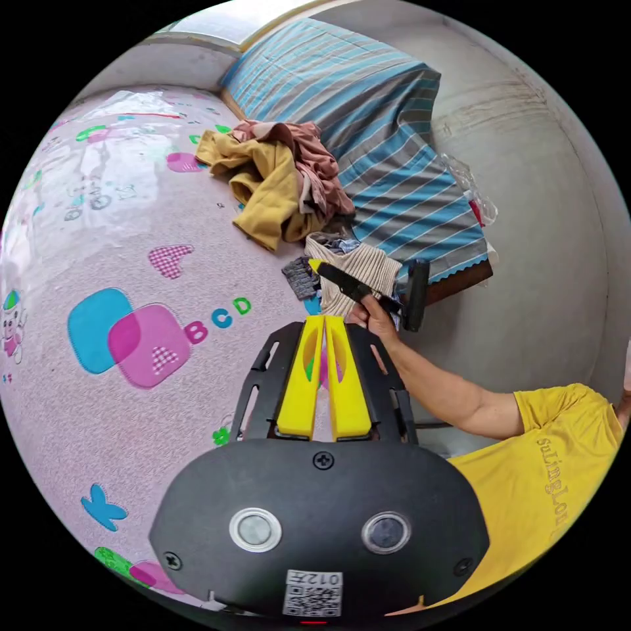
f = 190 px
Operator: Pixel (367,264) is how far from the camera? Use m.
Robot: 0.506 m
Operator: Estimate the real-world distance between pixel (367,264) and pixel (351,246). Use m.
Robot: 0.073 m
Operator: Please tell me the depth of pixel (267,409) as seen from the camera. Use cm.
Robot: 6.7 cm
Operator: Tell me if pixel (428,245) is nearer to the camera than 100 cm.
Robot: yes
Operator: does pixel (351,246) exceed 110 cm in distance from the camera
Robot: no
